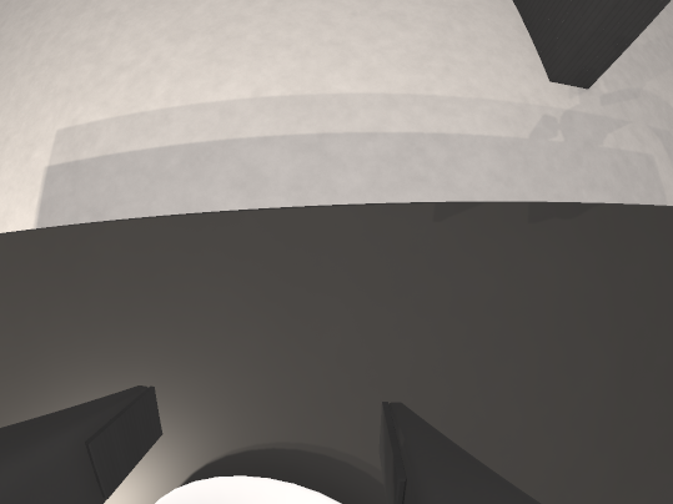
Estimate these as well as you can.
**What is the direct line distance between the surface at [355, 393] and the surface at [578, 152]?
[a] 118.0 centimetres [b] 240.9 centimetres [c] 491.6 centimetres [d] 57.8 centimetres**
a

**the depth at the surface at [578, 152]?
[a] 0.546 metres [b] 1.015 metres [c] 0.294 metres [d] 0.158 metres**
b

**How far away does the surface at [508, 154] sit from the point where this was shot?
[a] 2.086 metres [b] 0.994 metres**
b

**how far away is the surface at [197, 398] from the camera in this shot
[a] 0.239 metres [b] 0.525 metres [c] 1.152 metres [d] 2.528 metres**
a

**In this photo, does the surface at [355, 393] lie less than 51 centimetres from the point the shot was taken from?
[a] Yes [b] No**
a

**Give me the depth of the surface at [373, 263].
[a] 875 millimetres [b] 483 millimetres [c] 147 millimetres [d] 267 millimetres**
d

